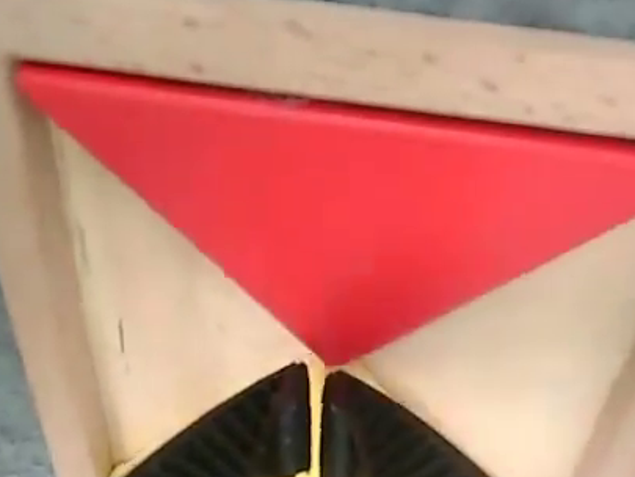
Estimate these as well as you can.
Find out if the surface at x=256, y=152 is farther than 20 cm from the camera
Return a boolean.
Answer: False
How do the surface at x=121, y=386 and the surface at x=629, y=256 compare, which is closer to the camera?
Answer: The surface at x=629, y=256
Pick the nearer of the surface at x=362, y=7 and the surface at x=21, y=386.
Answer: The surface at x=362, y=7
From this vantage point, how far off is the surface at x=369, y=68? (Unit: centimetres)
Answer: 10.4 cm
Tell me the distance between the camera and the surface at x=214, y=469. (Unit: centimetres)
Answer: 10.0 cm
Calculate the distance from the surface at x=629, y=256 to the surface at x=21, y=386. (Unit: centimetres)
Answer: 13.3 cm
